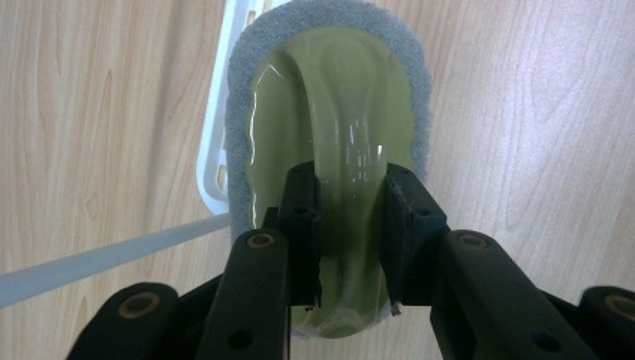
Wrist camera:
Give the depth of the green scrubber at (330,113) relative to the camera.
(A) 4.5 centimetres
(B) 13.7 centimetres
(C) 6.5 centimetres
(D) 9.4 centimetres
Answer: D
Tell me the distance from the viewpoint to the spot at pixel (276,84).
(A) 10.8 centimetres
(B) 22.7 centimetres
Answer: A
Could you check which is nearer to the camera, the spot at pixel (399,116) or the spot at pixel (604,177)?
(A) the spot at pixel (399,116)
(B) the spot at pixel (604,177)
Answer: A
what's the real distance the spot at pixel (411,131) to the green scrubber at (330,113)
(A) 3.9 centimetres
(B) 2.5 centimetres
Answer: A
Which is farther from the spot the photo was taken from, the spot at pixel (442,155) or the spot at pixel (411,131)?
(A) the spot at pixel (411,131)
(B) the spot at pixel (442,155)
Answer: B
